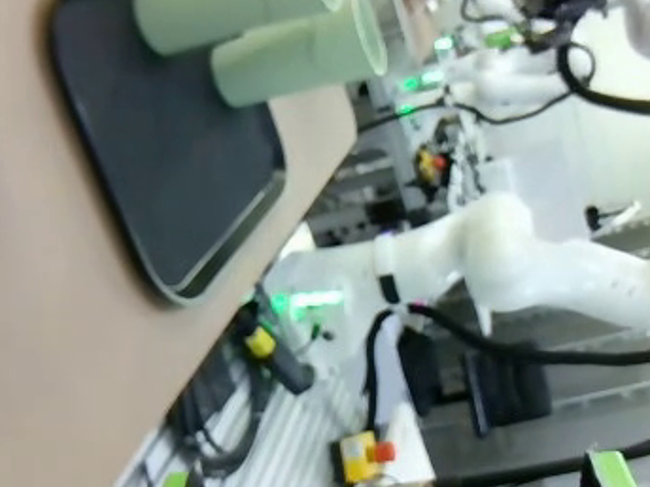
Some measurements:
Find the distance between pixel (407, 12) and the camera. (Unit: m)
2.19 m
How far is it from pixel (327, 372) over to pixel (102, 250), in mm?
682 mm
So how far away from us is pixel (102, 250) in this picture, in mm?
453 mm
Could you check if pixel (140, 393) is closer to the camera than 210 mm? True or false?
false
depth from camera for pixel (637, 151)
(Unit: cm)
453 cm
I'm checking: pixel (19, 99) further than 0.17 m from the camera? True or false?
true
